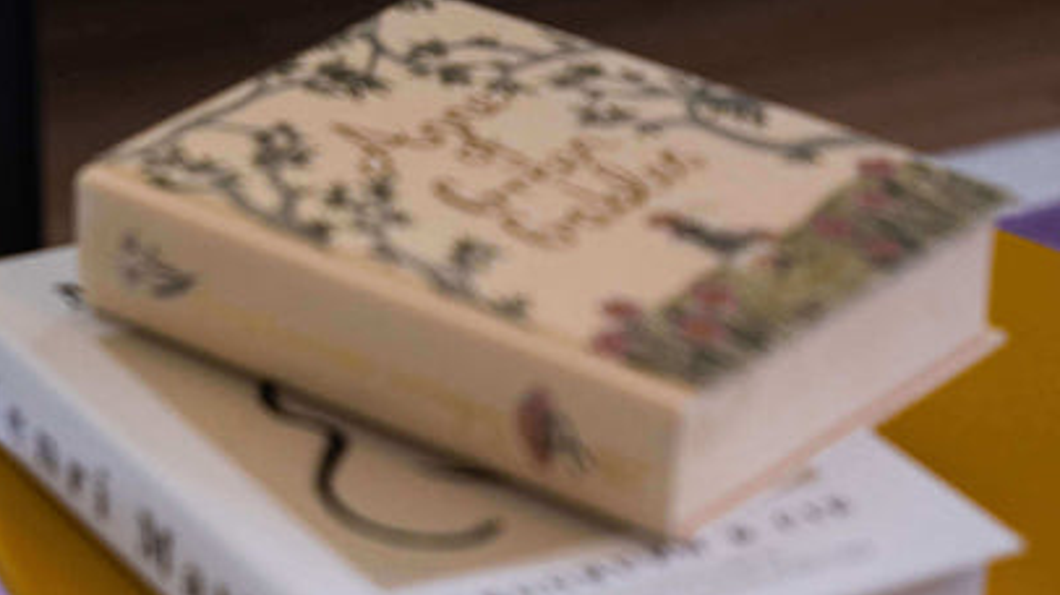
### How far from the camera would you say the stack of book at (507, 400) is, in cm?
approximately 134.7 cm

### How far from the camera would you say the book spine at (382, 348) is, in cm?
approximately 137.1 cm

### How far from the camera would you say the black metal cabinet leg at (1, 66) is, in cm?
approximately 251.1 cm

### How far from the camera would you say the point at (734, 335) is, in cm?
approximately 134.3 cm

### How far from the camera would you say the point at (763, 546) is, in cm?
approximately 133.5 cm

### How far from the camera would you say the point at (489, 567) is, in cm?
approximately 132.9 cm

